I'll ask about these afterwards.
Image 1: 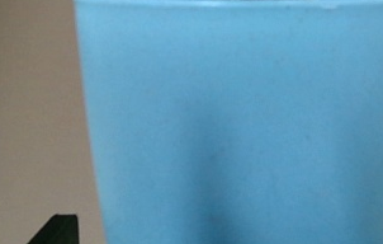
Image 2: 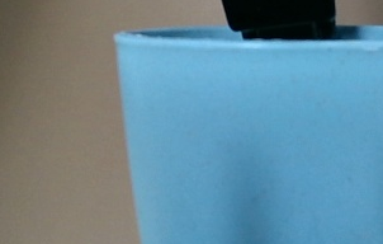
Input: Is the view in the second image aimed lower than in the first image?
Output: no
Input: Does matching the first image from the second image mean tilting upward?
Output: no
